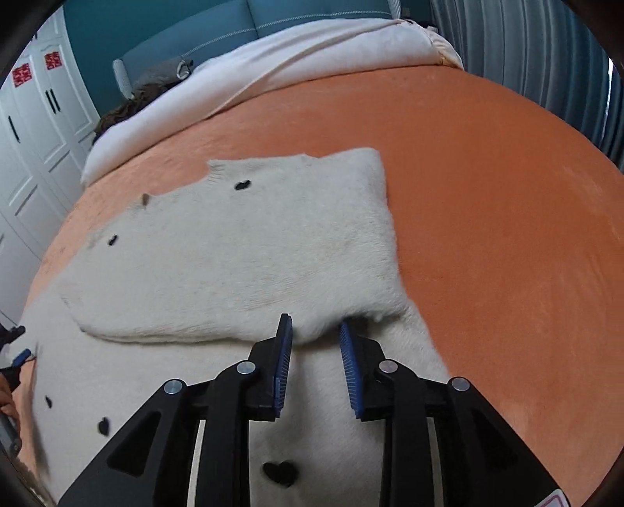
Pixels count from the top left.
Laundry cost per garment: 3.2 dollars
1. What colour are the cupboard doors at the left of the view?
White
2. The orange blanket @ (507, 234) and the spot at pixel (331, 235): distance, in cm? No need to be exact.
15 cm.
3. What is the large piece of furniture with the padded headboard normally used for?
Sleeping on
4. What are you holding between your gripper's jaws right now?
I'm not holding anything; the jaws are open and empty.
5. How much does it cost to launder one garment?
It costs 3.2 dollars per garment.
